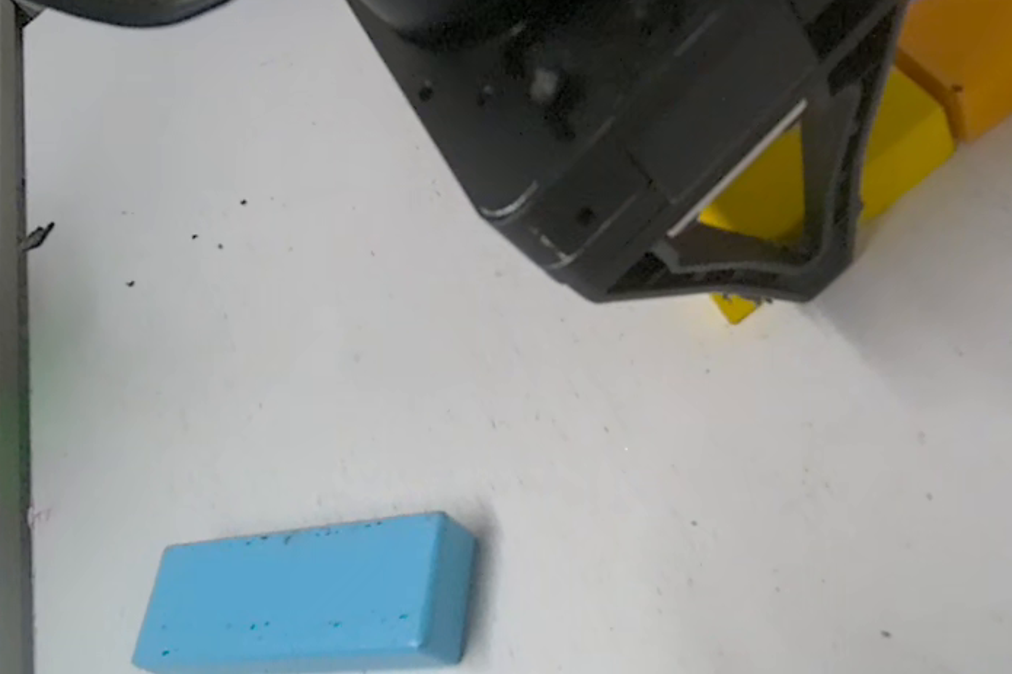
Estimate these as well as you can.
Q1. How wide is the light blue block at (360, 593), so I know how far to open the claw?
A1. roughly 3.0cm

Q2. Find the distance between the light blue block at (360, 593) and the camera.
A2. That's 21.3cm.

